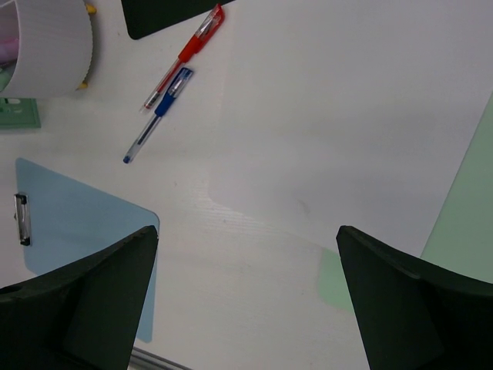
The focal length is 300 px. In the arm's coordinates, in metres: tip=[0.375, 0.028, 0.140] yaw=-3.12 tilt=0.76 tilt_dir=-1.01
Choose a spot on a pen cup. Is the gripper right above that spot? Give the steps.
Pen cup: pixel (50, 46)
Going straight down, the gripper lands at: (319, 181)
Offset right in the picture ≈ -0.264 m
Offset up in the picture ≈ 0.132 m
Picture right, in the arm's axes = (cos(yaw), sin(yaw)) = (cos(-3.12), sin(-3.12)) = (-1.000, -0.022)
Picture up, in the arm's axes = (-sin(yaw), cos(yaw)) = (0.022, -1.000)
Move = offset right · picture right + offset up · picture up = -0.264 · (-1.000, -0.022) + 0.132 · (0.022, -1.000) = (0.267, -0.126) m
Target = tip + move = (0.375, 0.028) + (0.267, -0.126) = (0.642, -0.098) m
Length of the move = √(0.267² + (-0.126)²) = 0.295 m
Lined up (within 0.02 m)? 0.295 ≥ 0.02, so no
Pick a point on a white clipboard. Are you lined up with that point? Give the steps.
White clipboard: pixel (347, 116)
Going straight down, the gripper lands at: (319, 181)
Offset right in the picture ≈ 0.021 m
Offset up in the picture ≈ 0.059 m
Picture right, in the arm's axes = (cos(yaw), sin(yaw)) = (cos(-3.12), sin(-3.12)) = (-1.000, -0.022)
Picture up, in the arm's axes = (-sin(yaw), cos(yaw)) = (0.022, -1.000)
Move = offset right · picture right + offset up · picture up = 0.021 · (-1.000, -0.022) + 0.059 · (0.022, -1.000) = (-0.020, -0.059) m
Target = tip + move = (0.375, 0.028) + (-0.020, -0.059) = (0.355, -0.031) m
Length of the move = √((-0.020)² + (-0.059)²) = 0.062 m
Lined up (within 0.02 m)? 0.062 ≥ 0.02, so no
